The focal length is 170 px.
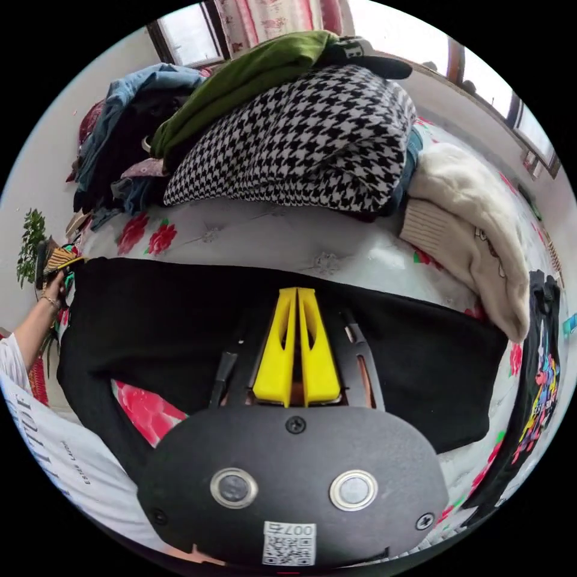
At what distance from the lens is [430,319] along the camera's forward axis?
19.4cm

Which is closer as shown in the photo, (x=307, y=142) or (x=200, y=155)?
(x=307, y=142)

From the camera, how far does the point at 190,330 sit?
0.238 metres

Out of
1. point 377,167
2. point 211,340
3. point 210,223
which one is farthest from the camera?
point 210,223

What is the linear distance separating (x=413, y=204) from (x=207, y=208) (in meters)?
0.377

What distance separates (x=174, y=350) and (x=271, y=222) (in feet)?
0.872

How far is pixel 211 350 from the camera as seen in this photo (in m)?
0.224

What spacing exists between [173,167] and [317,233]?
25.4cm

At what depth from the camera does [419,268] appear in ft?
0.724

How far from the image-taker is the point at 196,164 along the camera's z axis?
15.5 cm

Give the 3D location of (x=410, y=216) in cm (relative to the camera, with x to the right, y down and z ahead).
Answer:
(18.4, -12.1, 20.7)

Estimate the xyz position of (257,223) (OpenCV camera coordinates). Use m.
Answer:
(-0.058, -0.121, 0.272)

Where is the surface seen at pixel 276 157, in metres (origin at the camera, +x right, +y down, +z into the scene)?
(-0.013, -0.122, 0.122)

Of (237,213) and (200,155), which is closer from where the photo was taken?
(200,155)

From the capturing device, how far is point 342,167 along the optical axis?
11.7 cm

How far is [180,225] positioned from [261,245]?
20.7 cm

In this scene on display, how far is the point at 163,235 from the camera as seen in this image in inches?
11.92

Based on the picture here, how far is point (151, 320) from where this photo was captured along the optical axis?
25.1cm

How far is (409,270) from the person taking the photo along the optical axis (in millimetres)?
222

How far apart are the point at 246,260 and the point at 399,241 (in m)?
0.251

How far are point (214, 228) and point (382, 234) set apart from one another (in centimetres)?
29.6

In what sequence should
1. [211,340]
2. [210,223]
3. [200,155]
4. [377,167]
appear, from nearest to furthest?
[377,167], [200,155], [211,340], [210,223]

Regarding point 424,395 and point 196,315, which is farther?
point 196,315
